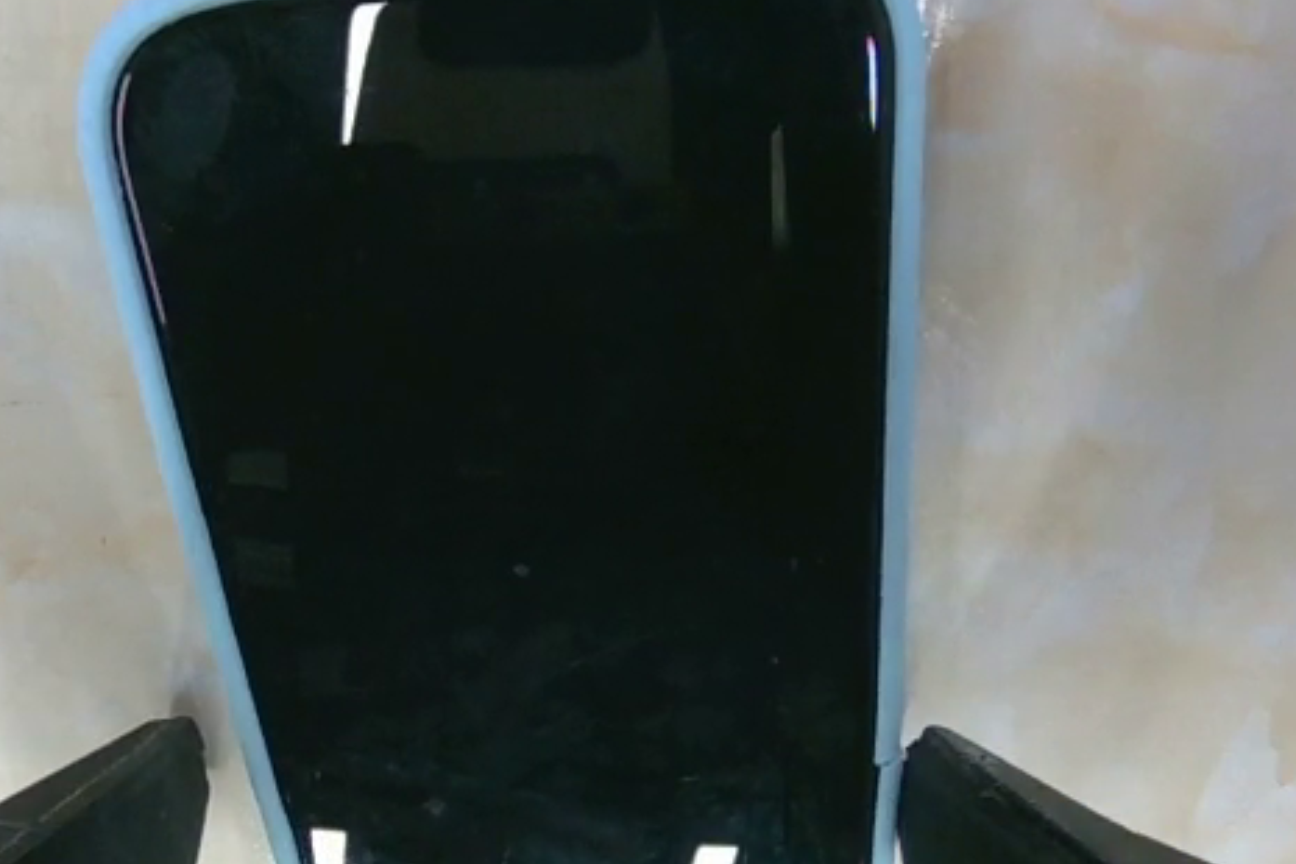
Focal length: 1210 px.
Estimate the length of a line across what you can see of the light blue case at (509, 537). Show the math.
Real size ≈ 7.8 cm
Edges: (182, 537), (909, 537)
Size in the image = 909 - 182 = 727 px
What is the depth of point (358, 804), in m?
0.143
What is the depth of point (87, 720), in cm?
15.0
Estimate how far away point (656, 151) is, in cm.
10.9
